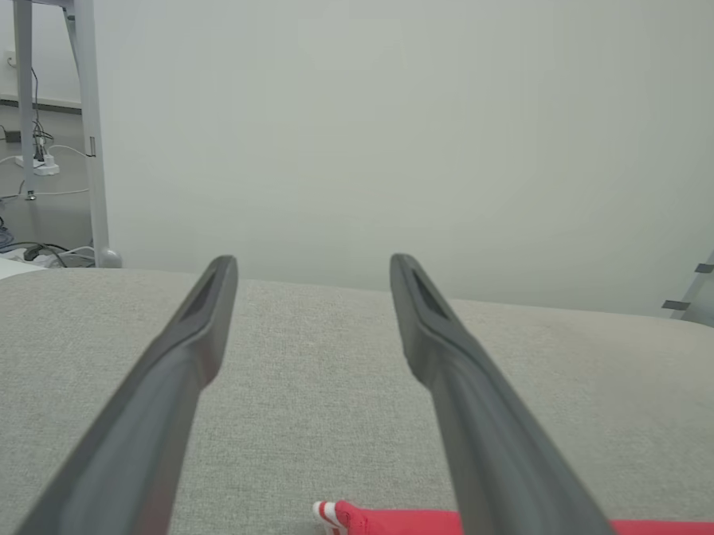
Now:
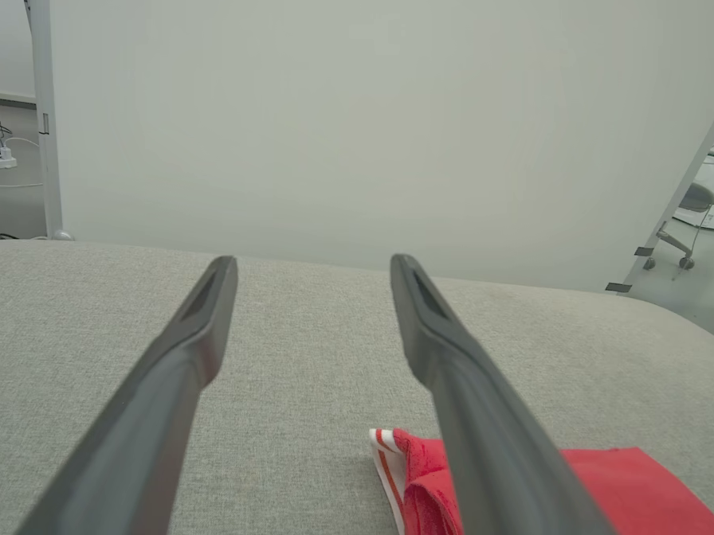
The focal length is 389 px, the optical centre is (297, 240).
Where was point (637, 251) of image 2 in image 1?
[698, 268]
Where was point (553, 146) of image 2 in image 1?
[612, 161]
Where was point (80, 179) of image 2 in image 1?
[126, 200]
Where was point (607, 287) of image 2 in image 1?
[663, 304]
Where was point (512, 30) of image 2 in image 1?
[571, 41]
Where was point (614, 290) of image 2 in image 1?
[671, 308]
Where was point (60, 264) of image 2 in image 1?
[114, 300]
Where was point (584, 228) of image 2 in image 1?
[643, 244]
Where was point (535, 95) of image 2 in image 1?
[594, 108]
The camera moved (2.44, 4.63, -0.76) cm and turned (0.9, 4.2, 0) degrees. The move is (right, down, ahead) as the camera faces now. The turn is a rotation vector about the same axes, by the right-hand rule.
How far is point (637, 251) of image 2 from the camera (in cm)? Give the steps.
Same point in image 1: (698, 268)
Lens distortion: too large to triangulate
Estimated depth ≈ 81.1 cm
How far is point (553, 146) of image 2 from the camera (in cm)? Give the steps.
Same point in image 1: (612, 161)
Lens distortion: too large to triangulate
Estimated depth ≈ 70.0 cm
